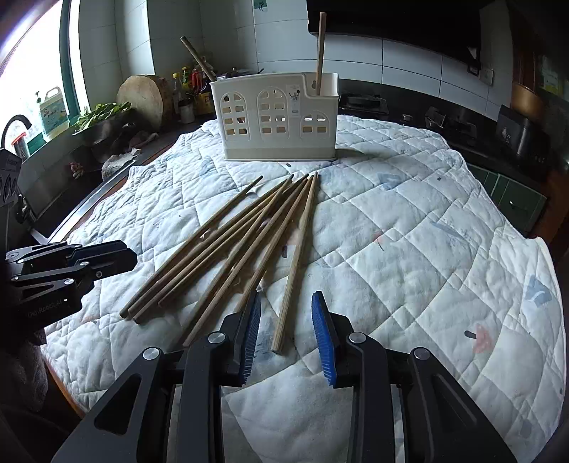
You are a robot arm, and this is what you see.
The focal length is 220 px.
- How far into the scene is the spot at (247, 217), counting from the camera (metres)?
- 0.227 metres.
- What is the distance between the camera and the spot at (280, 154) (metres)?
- 0.329 metres.
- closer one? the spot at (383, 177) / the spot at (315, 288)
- The spot at (315, 288).
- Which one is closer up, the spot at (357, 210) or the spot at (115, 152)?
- The spot at (357, 210).
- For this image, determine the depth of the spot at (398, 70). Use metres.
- 0.722 metres.
